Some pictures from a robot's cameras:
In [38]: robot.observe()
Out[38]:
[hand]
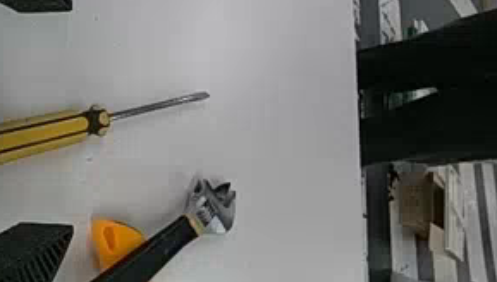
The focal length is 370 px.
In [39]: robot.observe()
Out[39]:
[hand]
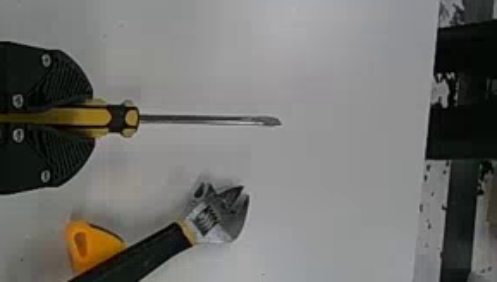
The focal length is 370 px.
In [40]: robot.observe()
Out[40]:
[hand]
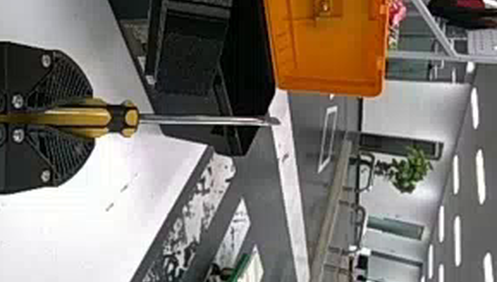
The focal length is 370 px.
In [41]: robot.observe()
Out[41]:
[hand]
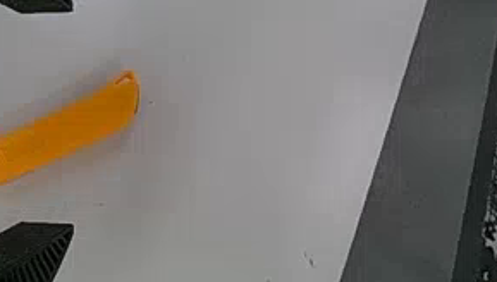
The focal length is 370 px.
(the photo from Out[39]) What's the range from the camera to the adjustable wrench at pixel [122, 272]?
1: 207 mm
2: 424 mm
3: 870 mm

1

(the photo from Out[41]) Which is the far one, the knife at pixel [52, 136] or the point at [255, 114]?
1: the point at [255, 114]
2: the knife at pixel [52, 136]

1

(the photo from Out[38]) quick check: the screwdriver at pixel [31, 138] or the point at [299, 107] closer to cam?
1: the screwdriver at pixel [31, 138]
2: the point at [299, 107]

1

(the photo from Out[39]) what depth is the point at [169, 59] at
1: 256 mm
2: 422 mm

1

